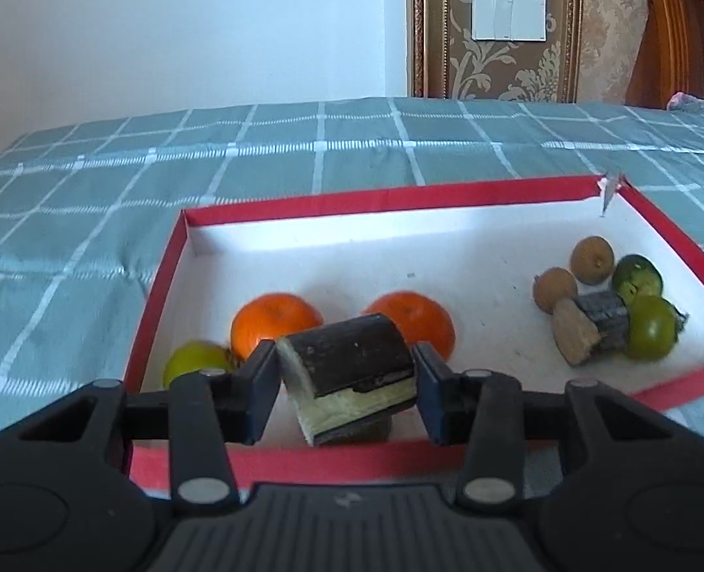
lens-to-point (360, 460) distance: 17 centimetres
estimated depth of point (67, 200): 39 centimetres
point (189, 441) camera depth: 8 centimetres
